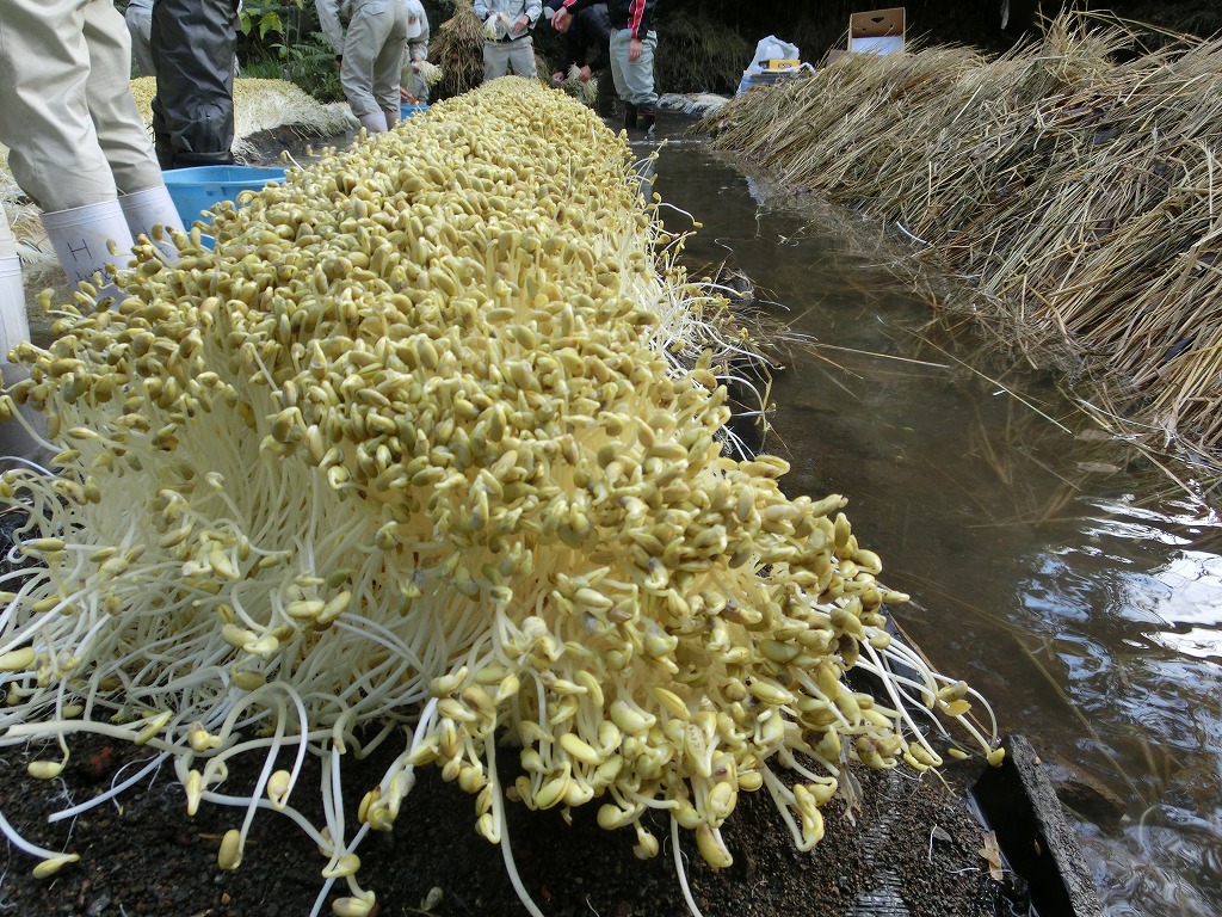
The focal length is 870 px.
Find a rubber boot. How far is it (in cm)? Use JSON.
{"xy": [91, 242], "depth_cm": 206.1}
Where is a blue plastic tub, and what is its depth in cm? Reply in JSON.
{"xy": [214, 186], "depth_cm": 268.9}
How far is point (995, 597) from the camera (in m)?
1.76
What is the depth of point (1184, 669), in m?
1.60
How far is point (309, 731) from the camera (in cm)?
113.0
